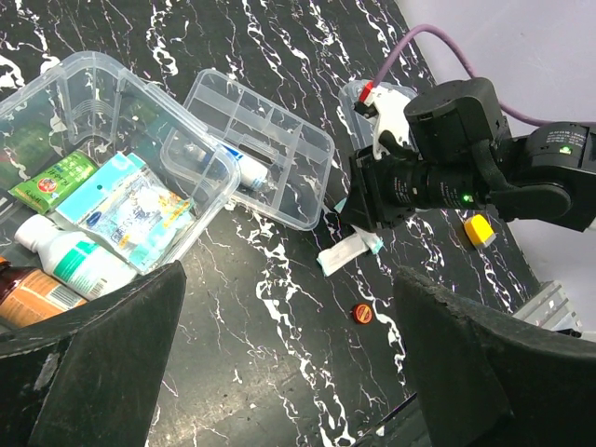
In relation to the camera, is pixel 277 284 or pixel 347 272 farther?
pixel 347 272

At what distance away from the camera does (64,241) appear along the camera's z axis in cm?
31.1

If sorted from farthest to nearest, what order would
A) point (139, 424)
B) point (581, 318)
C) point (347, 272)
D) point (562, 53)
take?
point (581, 318), point (562, 53), point (347, 272), point (139, 424)

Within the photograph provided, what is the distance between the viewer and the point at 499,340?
0.07m

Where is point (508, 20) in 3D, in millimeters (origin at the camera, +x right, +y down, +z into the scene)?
(395, -372, 653)

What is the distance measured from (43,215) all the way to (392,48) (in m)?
0.66

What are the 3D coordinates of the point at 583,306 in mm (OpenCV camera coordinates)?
(561, 155, 692)

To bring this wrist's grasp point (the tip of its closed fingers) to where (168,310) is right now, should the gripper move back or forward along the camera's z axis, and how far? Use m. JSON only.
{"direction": "back", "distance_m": 0.021}

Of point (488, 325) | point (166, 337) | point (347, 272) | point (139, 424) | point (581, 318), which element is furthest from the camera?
point (581, 318)

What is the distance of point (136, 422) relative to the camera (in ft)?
0.34

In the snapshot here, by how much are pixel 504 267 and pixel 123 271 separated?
24.77 inches

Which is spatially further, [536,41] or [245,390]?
[536,41]

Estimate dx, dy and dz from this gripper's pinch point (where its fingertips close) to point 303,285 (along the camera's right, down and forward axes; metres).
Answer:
(0.017, 0.055, 0.304)

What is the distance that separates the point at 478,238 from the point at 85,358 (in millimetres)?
649

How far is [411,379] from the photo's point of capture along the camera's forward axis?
48.5cm

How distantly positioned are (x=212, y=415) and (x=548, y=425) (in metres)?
0.36

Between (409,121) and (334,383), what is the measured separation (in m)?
0.30

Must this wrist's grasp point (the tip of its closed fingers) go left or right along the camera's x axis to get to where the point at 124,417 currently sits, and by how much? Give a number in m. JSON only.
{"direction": "left", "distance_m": 0.043}

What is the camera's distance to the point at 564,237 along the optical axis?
2.226ft

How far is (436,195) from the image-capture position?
35.9 centimetres

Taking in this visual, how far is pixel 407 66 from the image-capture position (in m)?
0.71

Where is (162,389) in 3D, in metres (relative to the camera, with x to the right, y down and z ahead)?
(-0.124, 0.158, 0.348)

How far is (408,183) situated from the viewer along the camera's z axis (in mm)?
382

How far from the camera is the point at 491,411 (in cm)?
7.5

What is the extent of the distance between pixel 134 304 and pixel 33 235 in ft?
0.90

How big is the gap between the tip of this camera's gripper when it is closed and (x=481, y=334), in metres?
0.08
